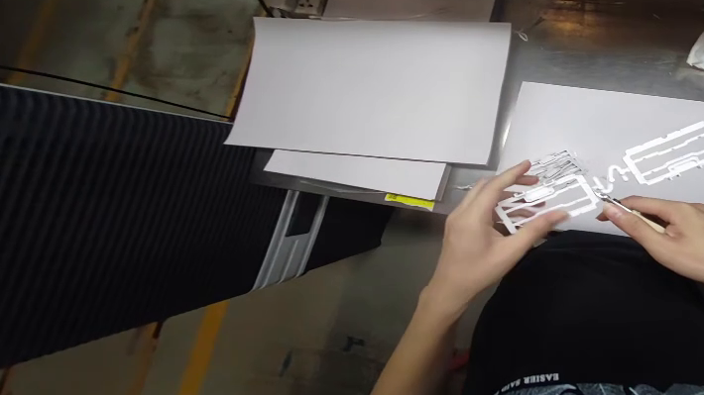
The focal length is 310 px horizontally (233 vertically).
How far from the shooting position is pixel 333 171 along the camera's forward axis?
0.762 m

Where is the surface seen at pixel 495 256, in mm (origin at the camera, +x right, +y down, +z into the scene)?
(98, 66, 248)

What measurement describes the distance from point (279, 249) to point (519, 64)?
104.3 centimetres

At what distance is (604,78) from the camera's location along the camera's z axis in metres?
0.380

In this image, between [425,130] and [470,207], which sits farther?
[425,130]

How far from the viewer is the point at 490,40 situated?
467 mm

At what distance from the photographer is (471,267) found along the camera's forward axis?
257mm

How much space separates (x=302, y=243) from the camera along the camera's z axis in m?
1.315

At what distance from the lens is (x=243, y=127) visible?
0.783 metres

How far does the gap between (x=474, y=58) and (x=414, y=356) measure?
1.707 feet

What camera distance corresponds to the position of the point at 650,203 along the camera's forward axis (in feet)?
0.632

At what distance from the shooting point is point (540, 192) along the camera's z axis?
24.8cm

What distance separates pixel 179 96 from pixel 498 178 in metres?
2.220

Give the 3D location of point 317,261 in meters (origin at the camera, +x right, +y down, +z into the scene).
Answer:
(-0.098, 0.291, 1.403)

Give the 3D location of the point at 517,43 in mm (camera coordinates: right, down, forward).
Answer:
(232, -347, 469)

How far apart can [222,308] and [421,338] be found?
2194 millimetres

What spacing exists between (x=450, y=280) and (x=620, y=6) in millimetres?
593

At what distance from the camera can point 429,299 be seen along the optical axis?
0.938 ft

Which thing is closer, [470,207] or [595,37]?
[470,207]

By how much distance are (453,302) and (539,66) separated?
478mm
